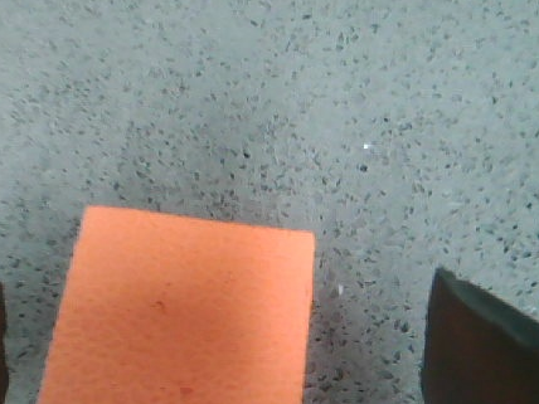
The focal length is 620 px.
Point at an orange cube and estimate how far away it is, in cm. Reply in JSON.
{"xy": [175, 371], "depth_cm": 14.1}
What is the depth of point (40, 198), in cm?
23.0
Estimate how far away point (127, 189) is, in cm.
22.7
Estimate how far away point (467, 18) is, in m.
0.235
